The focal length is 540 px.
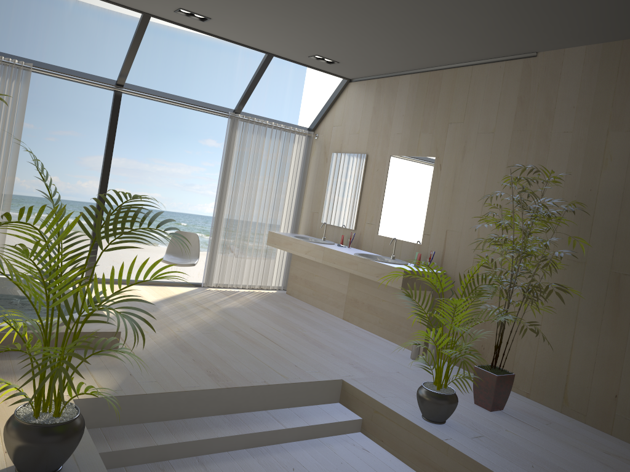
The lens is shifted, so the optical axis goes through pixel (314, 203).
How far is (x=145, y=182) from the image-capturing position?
1592cm

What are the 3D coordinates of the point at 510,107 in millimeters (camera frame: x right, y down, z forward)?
(1677, -826, 4675)

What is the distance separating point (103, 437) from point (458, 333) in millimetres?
3074

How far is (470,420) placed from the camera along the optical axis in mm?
3547

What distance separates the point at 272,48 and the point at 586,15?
123 inches

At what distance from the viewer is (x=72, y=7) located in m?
14.7

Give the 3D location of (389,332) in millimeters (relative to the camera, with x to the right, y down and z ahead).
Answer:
(727, 1271, 5342)

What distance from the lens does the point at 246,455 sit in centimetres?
315

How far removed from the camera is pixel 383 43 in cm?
496

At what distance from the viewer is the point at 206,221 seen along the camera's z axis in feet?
54.5

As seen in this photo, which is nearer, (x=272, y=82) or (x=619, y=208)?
(x=619, y=208)

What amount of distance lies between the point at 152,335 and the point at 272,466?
1637 mm

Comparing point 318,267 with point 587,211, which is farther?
point 318,267

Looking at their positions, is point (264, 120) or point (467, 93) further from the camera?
point (264, 120)

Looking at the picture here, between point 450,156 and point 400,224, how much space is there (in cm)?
89

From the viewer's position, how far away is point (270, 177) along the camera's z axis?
6.77 metres

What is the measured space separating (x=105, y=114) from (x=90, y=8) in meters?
2.87

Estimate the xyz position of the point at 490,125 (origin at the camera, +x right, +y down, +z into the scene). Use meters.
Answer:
(1.55, -0.69, 4.82)

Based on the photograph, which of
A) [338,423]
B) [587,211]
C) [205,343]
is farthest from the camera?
[205,343]

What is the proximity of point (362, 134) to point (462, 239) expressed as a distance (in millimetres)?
1954

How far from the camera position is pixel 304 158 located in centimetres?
702

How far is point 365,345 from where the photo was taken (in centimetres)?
502

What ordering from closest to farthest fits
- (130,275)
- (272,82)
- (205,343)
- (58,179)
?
(130,275)
(205,343)
(58,179)
(272,82)
